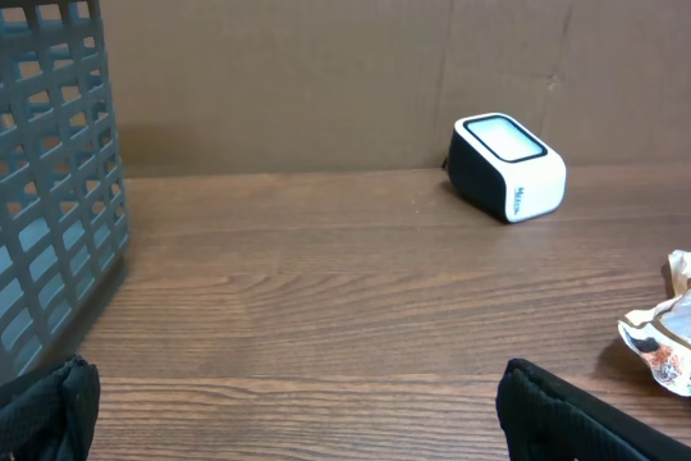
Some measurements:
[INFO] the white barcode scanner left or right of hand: Right
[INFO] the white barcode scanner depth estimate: 44.8 centimetres
